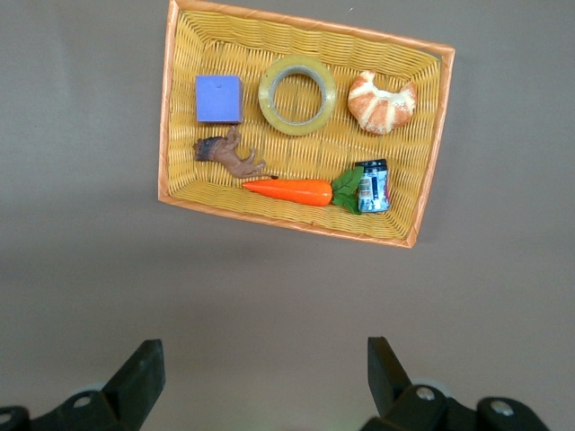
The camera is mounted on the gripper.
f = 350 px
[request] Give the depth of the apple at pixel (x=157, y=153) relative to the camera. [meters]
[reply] Can't see any apple
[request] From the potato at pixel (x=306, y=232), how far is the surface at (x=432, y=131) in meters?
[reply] Potato not visible
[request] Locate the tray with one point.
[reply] (x=305, y=21)
